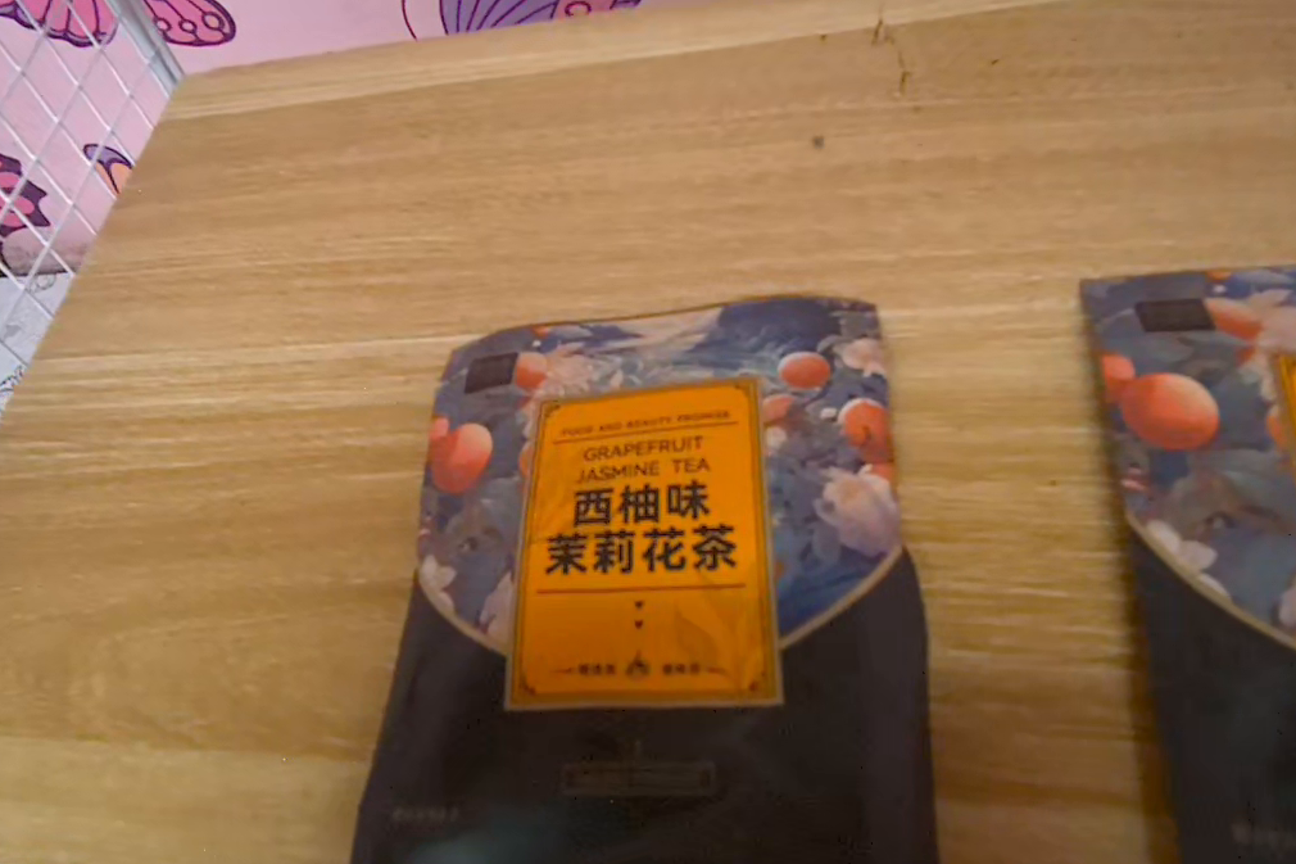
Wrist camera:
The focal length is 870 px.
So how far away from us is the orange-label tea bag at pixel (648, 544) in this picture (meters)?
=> 0.13 meters.
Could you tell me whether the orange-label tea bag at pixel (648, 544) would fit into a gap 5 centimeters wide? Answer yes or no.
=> Yes.
